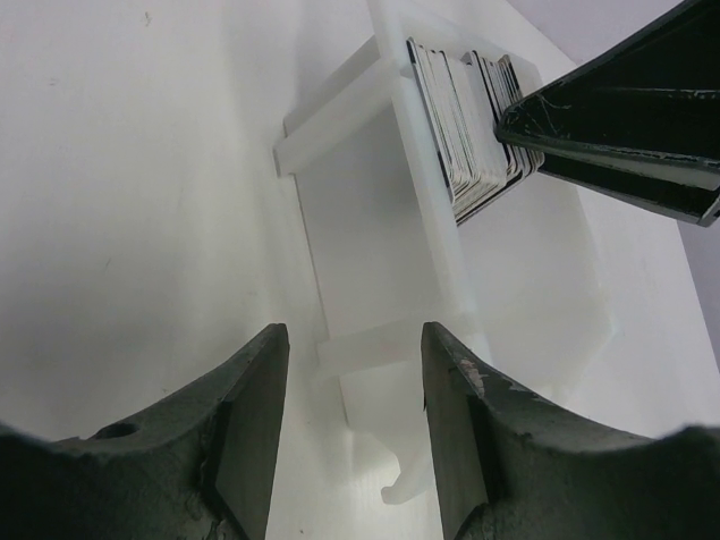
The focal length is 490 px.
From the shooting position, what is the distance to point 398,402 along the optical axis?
7.24 inches

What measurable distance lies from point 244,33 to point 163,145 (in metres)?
0.08

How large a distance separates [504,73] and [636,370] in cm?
32.7

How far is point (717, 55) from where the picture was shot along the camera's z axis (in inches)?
6.23

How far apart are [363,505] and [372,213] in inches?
4.69

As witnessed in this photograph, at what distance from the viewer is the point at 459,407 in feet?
0.30

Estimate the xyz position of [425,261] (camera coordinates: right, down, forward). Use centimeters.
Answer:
(2.2, -0.3, 16.8)

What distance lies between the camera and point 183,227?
0.18 metres

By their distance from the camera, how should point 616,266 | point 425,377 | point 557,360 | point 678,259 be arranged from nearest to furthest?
1. point 425,377
2. point 557,360
3. point 616,266
4. point 678,259

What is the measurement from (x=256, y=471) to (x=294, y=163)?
0.14 m

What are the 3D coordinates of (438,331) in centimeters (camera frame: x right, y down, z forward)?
(2.1, 1.6, 13.0)

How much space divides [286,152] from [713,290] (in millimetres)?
693

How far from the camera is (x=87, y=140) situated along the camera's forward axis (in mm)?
169

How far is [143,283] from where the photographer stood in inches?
6.60

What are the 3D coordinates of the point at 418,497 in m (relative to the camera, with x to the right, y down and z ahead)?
(0.027, 0.104, 0.222)

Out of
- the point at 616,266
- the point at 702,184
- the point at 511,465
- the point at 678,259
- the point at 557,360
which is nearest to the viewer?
the point at 511,465

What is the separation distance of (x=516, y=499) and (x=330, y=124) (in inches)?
6.28

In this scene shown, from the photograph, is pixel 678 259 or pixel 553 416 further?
pixel 678 259

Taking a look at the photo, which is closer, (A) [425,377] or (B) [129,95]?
(A) [425,377]

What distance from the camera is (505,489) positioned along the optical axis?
2.55 inches

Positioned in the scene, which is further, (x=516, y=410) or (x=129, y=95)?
(x=129, y=95)

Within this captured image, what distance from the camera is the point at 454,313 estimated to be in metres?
0.15

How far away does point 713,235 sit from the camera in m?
0.68
